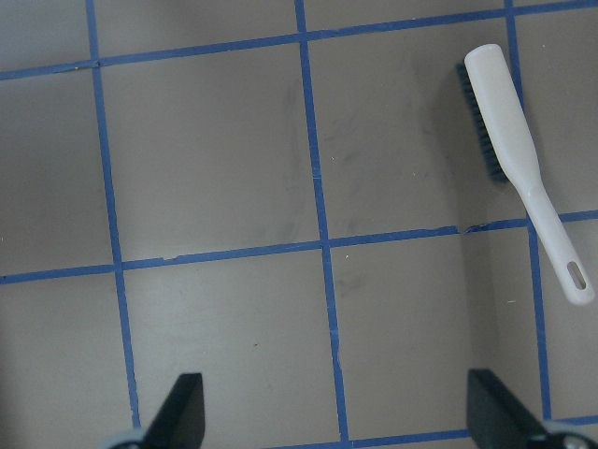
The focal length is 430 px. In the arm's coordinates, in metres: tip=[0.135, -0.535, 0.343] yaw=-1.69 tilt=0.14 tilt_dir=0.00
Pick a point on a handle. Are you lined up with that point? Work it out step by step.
Handle: pixel (570, 270)
Where the gripper would land: (319, 285)
Offset right in the picture: about 0.240 m
Offset up in the picture: about 0.017 m
Picture right, in the arm's axes = (cos(yaw), sin(yaw)) = (cos(-1.69), sin(-1.69)) = (-0.119, -0.993)
Picture up, in the arm's axes = (-sin(yaw), cos(yaw)) = (0.993, -0.119)
Move = offset right * picture right + offset up * picture up = 0.240 * (-0.119, -0.993) + 0.017 * (0.993, -0.119) = (-0.012, -0.240) m
Goal = tip + move = (0.135, -0.535) + (-0.012, -0.240) = (0.123, -0.775) m
Distance to move = sqrt((-0.012)^2 + (-0.240)^2) = 0.240 m
Lined up (within 0.02 m)? 0.240 >= 0.02, so no
